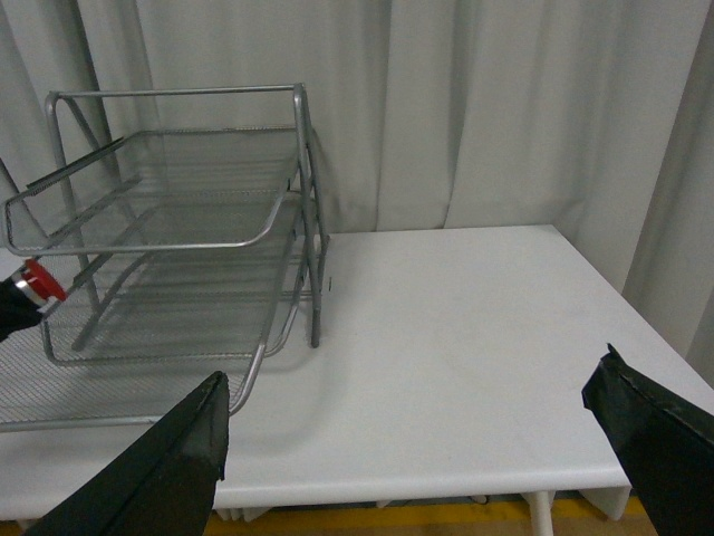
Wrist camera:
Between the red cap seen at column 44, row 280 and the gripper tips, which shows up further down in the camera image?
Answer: the gripper tips
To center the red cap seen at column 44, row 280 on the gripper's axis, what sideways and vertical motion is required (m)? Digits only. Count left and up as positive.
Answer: [+0.258, -0.111]
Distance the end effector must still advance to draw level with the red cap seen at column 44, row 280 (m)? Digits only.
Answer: 0.223
